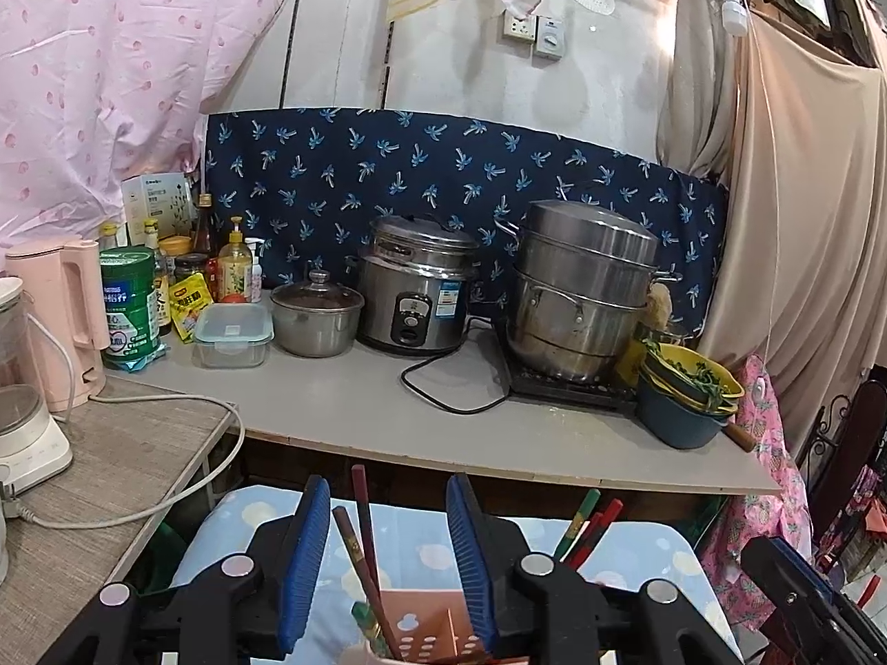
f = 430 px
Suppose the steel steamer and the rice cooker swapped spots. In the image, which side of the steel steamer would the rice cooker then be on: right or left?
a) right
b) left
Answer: a)
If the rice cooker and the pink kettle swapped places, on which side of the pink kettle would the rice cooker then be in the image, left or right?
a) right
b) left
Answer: b)
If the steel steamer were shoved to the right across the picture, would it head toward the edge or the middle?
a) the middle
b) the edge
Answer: b)
